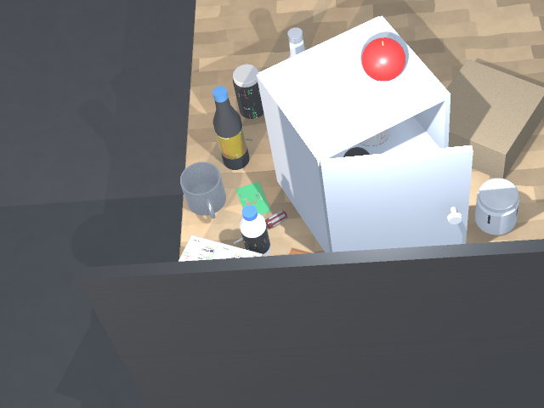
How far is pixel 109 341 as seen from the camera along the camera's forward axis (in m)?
2.69

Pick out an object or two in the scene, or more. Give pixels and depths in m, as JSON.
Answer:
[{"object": "bottle", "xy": [254, 231], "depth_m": 1.966}, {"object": "jar", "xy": [247, 91], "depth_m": 2.180}]

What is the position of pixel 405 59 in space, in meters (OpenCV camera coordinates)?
(0.252, -0.273, 1.852)

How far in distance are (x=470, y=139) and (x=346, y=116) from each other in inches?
14.74

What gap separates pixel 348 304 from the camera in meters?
1.45

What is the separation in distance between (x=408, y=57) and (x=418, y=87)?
79mm

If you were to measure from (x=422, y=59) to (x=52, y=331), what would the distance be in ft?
4.13

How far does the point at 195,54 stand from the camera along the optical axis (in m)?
2.40

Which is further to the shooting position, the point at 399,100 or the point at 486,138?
the point at 486,138

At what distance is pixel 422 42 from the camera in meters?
2.34

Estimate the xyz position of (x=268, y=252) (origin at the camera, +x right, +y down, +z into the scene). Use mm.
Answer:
(-8, 102, 2047)

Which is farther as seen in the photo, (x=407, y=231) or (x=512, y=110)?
(x=512, y=110)

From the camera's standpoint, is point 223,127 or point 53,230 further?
point 53,230

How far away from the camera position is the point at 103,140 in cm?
309.8

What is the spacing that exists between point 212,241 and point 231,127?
24.9cm

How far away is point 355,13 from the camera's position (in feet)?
7.94

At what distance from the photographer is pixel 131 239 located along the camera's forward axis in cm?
287.1

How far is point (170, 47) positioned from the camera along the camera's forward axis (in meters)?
3.29
